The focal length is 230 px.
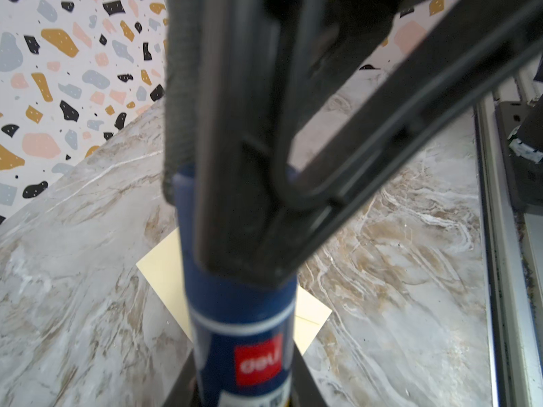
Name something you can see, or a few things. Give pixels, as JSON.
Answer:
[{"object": "blue glue stick", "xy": [244, 335]}]

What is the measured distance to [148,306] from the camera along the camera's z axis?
244 millimetres

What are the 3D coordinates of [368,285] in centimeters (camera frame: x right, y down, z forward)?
(9.5, 7.7, 23.4)

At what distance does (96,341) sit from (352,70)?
31.9cm

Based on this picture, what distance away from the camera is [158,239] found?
1.007 feet

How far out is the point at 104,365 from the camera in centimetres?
20.9

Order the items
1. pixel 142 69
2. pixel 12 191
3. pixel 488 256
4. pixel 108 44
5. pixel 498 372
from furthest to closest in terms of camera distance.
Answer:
pixel 142 69
pixel 108 44
pixel 12 191
pixel 488 256
pixel 498 372

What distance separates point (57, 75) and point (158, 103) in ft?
0.732

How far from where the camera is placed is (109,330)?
0.757 ft

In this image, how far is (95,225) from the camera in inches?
13.49

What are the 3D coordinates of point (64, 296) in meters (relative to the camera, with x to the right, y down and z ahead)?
(-0.270, 0.113, 0.265)

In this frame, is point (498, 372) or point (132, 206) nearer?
point (498, 372)

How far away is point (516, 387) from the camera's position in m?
0.179

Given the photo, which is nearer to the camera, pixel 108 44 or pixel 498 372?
pixel 498 372

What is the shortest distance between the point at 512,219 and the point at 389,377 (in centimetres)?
20.9

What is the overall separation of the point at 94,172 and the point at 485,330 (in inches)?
24.45

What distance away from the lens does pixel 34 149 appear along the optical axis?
43.3 centimetres

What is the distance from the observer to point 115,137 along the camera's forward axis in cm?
53.4
